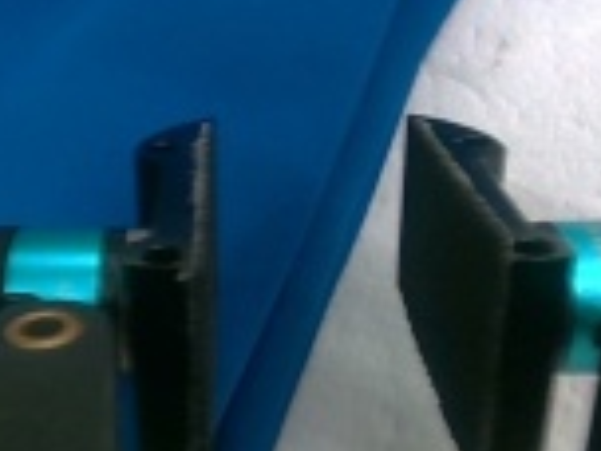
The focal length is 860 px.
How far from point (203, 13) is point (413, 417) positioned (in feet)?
0.223

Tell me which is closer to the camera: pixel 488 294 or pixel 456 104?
pixel 488 294

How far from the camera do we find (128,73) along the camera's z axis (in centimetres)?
13.3

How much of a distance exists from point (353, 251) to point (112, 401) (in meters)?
0.059

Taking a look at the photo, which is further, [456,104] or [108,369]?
[456,104]

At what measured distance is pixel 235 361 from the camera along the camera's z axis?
11.0 centimetres

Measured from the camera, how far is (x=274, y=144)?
0.389 ft

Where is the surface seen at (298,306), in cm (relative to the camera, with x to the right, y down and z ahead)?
(-0.1, 1.1, 11.4)

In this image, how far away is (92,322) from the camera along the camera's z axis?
0.071 m

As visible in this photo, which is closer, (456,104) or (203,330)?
(203,330)

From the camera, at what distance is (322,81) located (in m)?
0.122

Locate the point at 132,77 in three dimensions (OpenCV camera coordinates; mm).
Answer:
(-27, -23, 133)

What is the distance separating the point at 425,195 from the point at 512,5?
5.9cm

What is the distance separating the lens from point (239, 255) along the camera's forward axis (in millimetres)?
111

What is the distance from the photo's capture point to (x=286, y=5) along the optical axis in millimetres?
129

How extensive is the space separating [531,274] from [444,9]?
7.7 cm

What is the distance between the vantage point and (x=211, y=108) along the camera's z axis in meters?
0.125

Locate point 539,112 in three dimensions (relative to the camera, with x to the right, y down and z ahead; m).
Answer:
(0.036, -0.017, 0.134)

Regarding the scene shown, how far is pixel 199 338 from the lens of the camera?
0.251 feet

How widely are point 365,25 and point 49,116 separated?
5.3 centimetres

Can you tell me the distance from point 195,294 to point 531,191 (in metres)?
0.069
